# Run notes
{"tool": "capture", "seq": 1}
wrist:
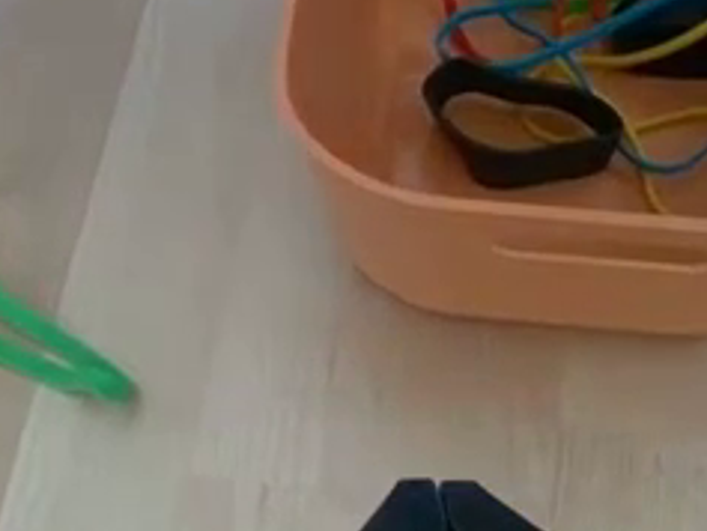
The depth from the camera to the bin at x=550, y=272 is 22 centimetres.
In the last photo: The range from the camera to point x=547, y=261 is 21 centimetres.
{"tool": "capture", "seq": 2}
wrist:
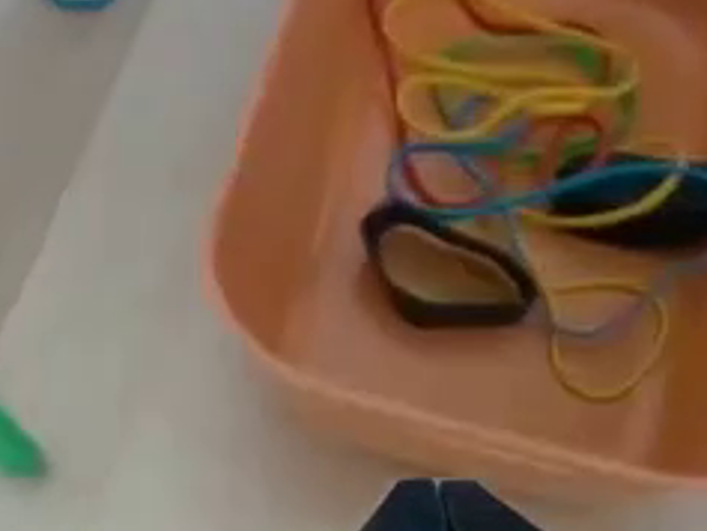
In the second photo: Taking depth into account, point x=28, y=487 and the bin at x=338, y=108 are 15 centimetres apart.
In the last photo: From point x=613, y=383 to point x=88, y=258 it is 16 centimetres.
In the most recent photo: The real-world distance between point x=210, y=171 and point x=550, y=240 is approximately 11 centimetres.
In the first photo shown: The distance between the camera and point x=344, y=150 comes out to 27 centimetres.
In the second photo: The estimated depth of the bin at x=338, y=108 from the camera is 31 centimetres.
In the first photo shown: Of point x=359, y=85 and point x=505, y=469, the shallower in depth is point x=505, y=469.
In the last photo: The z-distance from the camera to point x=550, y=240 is 31 centimetres.
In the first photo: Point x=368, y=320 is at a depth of 27 centimetres.
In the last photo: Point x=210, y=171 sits 31 centimetres from the camera.
